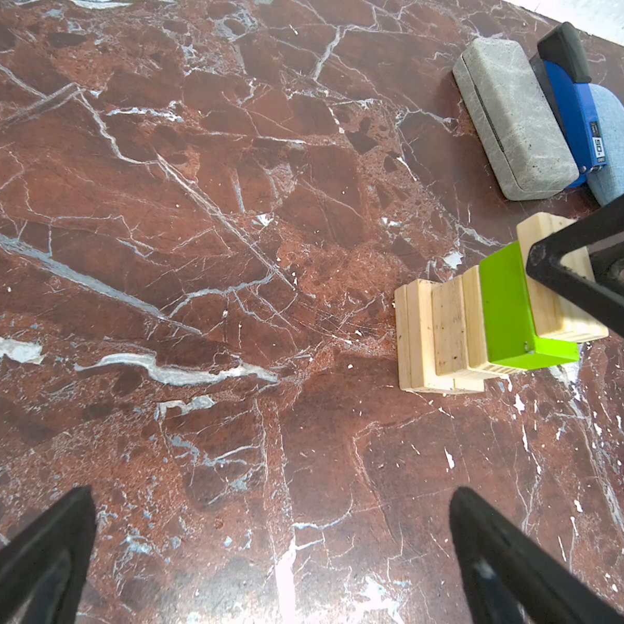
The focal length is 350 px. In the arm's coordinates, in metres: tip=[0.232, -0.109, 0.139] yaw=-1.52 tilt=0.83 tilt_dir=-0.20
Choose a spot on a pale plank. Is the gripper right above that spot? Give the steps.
Pale plank: pixel (561, 319)
Spot straight below the gripper: (214, 473)
Error right in the image ~ 0.147 m
Error up in the image ~ 0.068 m
Image right, in the arm's axes = (cos(yaw), sin(yaw)) = (cos(-1.52), sin(-1.52)) = (0.051, -0.999)
Image up, in the arm's axes = (-sin(yaw), cos(yaw)) = (0.999, 0.051)
Move = error right * image right + error up * image up = 0.147 * (0.051, -0.999) + 0.068 * (0.999, 0.051) = (0.075, -0.143) m
Target = tip + move = (0.232, -0.109) + (0.075, -0.143) = (0.307, -0.252) m
Distance to move = sqrt(0.075**2 + (-0.143)**2) = 0.161 m
Lined up (within 0.02 m)? 0.161 >= 0.02, so no
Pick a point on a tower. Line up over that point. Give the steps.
Tower: pixel (443, 334)
Spot straight below the gripper: (214, 473)
Error right in the image ~ 0.145 m
Error up in the image ~ 0.081 m
Image right, in the arm's axes = (cos(yaw), sin(yaw)) = (cos(-1.52), sin(-1.52)) = (0.051, -0.999)
Image up, in the arm's axes = (-sin(yaw), cos(yaw)) = (0.999, 0.051)
Move = error right * image right + error up * image up = 0.145 * (0.051, -0.999) + 0.081 * (0.999, 0.051) = (0.088, -0.141) m
Target = tip + move = (0.232, -0.109) + (0.088, -0.141) = (0.320, -0.250) m
Distance to move = sqrt(0.088**2 + (-0.141)**2) = 0.166 m
Lined up before the move (within 0.02 m)? 0.166 >= 0.02, so no
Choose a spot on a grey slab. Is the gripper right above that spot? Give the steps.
Grey slab: pixel (513, 118)
Spot straight below the gripper: (214, 473)
Error right in the image ~ 0.264 m
Error up in the image ~ 0.289 m
Image right, in the arm's axes = (cos(yaw), sin(yaw)) = (cos(-1.52), sin(-1.52)) = (0.051, -0.999)
Image up, in the arm's axes = (-sin(yaw), cos(yaw)) = (0.999, 0.051)
Move = error right * image right + error up * image up = 0.264 * (0.051, -0.999) + 0.289 * (0.999, 0.051) = (0.302, -0.249) m
Target = tip + move = (0.232, -0.109) + (0.302, -0.249) = (0.534, -0.358) m
Distance to move = sqrt(0.302**2 + (-0.249)**2) = 0.391 m
Lined up (within 0.02 m)? 0.391 >= 0.02, so no
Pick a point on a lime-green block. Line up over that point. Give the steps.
Lime-green block: pixel (508, 313)
Spot straight below the gripper: (214, 473)
Error right in the image ~ 0.145 m
Error up in the image ~ 0.079 m
Image right, in the arm's axes = (cos(yaw), sin(yaw)) = (cos(-1.52), sin(-1.52)) = (0.051, -0.999)
Image up, in the arm's axes = (-sin(yaw), cos(yaw)) = (0.999, 0.051)
Move = error right * image right + error up * image up = 0.145 * (0.051, -0.999) + 0.079 * (0.999, 0.051) = (0.086, -0.141) m
Target = tip + move = (0.232, -0.109) + (0.086, -0.141) = (0.318, -0.250) m
Distance to move = sqrt(0.086**2 + (-0.141)**2) = 0.165 m
Lined up before the move (within 0.02 m)? 0.165 >= 0.02, so no
